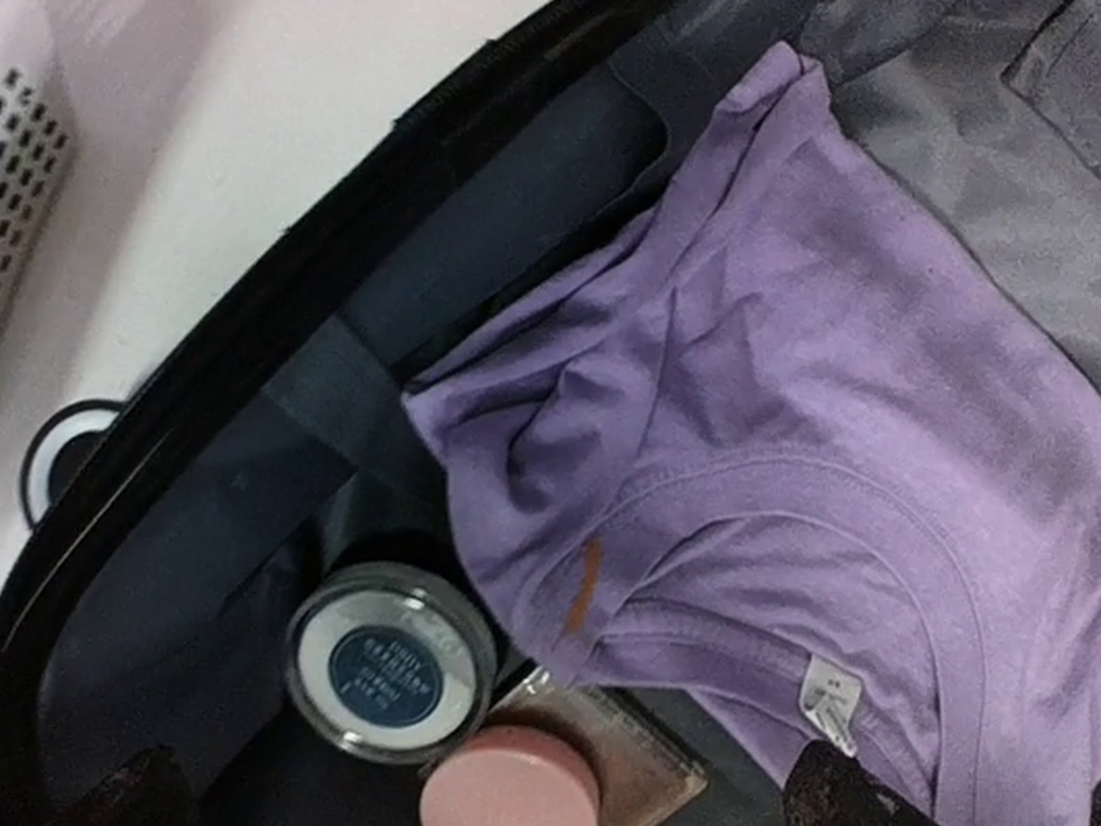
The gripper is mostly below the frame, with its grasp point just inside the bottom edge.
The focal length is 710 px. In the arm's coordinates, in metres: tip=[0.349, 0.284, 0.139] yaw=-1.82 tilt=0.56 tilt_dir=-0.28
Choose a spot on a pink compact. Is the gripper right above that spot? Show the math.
Pink compact: at (508, 806)
Where the gripper would land: (479, 658)
Offset right in the image ~ 0.008 m
Offset up in the image ~ -0.047 m
Image right, in the arm's axes = (cos(yaw), sin(yaw)) = (cos(-1.82), sin(-1.82)) = (-0.247, -0.969)
Image up, in the arm's axes = (-sin(yaw), cos(yaw)) = (0.969, -0.247)
Move = offset right * image right + offset up * image up = 0.008 * (-0.247, -0.969) + (-0.047) * (0.969, -0.247) = (-0.048, 0.004) m
Goal = tip + move = (0.349, 0.284) + (-0.048, 0.004) = (0.301, 0.288) m
Distance to move = sqrt((-0.048)**2 + 0.004**2) = 0.048 m
Lined up (within 0.02 m)? 0.048 >= 0.02, so no
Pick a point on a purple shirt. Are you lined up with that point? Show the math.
Purple shirt: at (806, 417)
Where the gripper would land: (479, 658)
Offset right in the image ~ 0.106 m
Offset up in the image ~ 0.069 m
Image right, in the arm's axes = (cos(yaw), sin(yaw)) = (cos(-1.82), sin(-1.82)) = (-0.247, -0.969)
Image up, in the arm's axes = (-sin(yaw), cos(yaw)) = (0.969, -0.247)
Move = offset right * image right + offset up * image up = 0.106 * (-0.247, -0.969) + 0.069 * (0.969, -0.247) = (0.041, -0.120) m
Goal = tip + move = (0.349, 0.284) + (0.041, -0.120) = (0.390, 0.164) m
Distance to move = sqrt(0.041**2 + (-0.120)**2) = 0.127 m
Lined up (within 0.02 m)? 0.127 >= 0.02, so no
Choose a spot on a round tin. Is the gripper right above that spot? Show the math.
Round tin: at (390, 661)
Where the gripper would land: (479, 658)
Offset right in the image ~ -0.025 m
Offset up in the image ~ -0.001 m
Image right, in the arm's axes = (cos(yaw), sin(yaw)) = (cos(-1.82), sin(-1.82)) = (-0.247, -0.969)
Image up, in the arm's axes = (-sin(yaw), cos(yaw)) = (0.969, -0.247)
Move = offset right * image right + offset up * image up = -0.025 * (-0.247, -0.969) + (-0.001) * (0.969, -0.247) = (0.005, 0.024) m
Goal = tip + move = (0.349, 0.284) + (0.005, 0.024) = (0.354, 0.308) m
Distance to move = sqrt(0.005**2 + 0.024**2) = 0.025 m
Lined up (within 0.02 m)? 0.025 >= 0.02, so no
